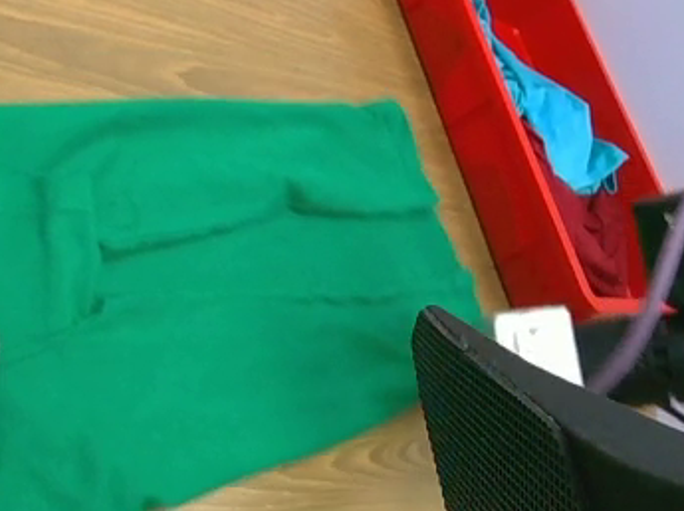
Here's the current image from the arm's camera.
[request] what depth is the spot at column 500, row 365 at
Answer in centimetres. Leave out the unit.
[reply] 11.4
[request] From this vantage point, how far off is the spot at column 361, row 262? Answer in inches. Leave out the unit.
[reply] 23.7
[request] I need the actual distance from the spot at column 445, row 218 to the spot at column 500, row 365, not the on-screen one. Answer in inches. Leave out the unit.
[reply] 24.0
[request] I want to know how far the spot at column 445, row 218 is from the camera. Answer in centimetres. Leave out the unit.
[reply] 71.8
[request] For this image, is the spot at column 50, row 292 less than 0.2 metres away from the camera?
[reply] Nope.
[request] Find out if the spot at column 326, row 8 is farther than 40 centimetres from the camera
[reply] Yep.
